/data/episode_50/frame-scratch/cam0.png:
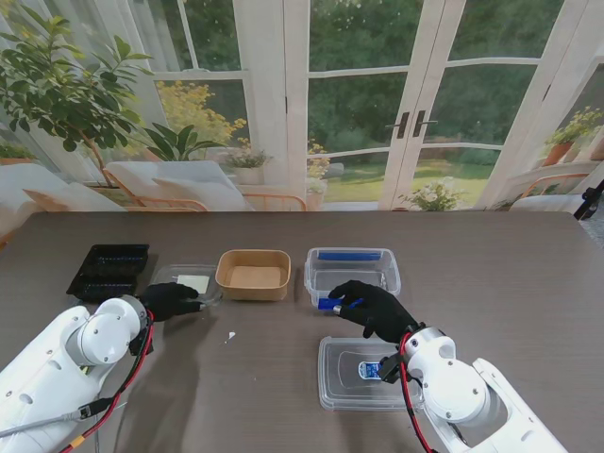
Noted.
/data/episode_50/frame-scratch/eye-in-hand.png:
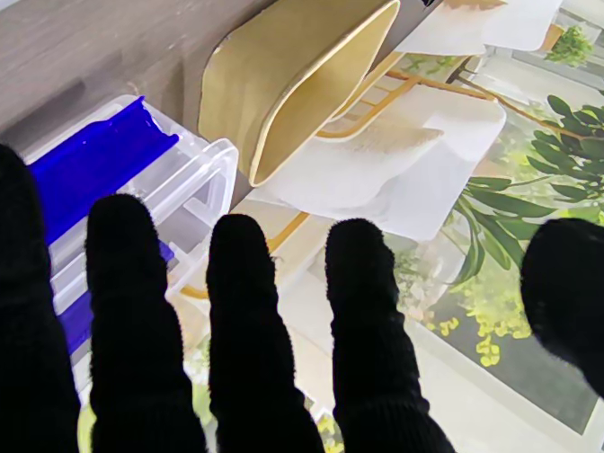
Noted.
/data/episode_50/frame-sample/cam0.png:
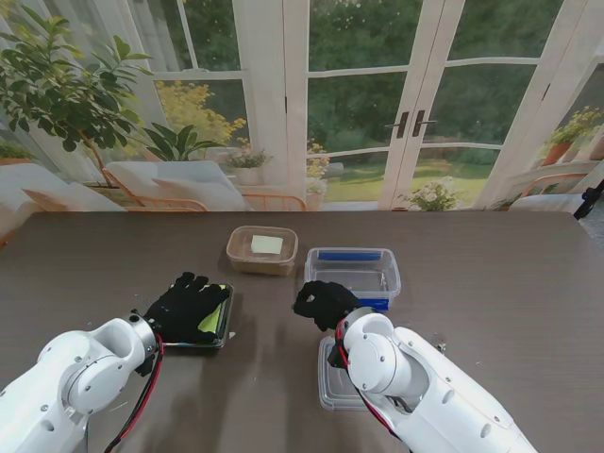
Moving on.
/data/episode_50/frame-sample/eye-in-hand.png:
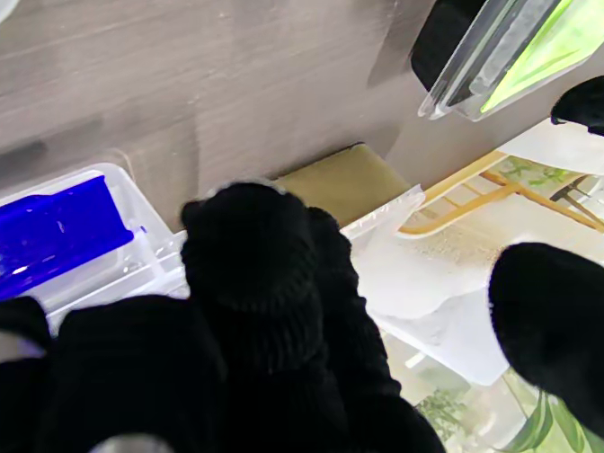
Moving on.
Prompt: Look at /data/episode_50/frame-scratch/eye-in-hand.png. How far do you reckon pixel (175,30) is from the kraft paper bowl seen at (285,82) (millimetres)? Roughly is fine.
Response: They're about 76 millimetres apart.

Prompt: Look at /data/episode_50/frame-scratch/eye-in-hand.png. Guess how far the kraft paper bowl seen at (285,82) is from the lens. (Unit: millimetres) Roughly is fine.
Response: Approximately 298 millimetres.

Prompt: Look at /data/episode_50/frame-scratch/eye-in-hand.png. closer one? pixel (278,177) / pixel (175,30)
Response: Going with pixel (175,30).

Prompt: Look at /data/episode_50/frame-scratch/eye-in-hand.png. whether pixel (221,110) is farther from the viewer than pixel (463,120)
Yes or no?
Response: No.

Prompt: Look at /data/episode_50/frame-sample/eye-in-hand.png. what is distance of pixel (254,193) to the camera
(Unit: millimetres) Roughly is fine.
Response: It's about 69 millimetres away.

